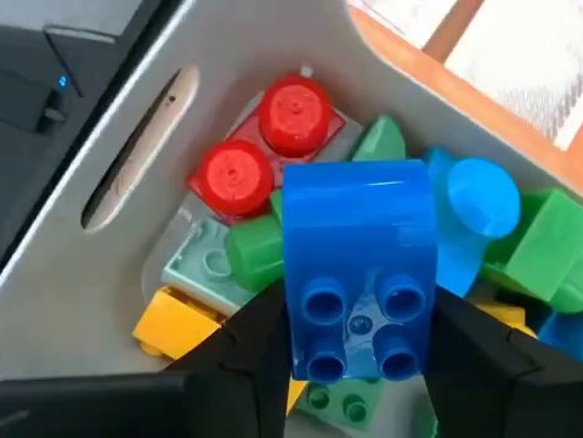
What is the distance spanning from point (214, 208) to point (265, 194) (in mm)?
19

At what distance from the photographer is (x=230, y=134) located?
0.476 feet

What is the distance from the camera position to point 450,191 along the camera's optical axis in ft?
0.373

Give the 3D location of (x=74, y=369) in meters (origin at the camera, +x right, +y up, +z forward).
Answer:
(-0.061, -0.042, 0.114)

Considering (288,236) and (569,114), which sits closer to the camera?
(288,236)

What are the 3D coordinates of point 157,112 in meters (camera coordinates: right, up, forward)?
(-0.041, 0.032, 0.123)

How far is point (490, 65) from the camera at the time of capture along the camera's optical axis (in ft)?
0.522

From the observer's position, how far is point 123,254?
141 millimetres

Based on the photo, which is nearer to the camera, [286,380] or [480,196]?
[286,380]

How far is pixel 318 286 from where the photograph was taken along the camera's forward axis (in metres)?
0.076

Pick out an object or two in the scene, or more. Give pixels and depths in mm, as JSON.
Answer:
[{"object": "blue brick", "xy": [357, 263], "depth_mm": 76}]

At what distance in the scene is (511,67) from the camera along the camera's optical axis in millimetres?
159

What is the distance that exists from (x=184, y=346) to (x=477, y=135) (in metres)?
0.117

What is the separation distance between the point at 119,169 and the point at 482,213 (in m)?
0.109

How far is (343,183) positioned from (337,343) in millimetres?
35

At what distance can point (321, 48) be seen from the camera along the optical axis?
124 mm

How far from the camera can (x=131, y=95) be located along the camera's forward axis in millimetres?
106

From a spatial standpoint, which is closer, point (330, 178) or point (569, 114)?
point (330, 178)
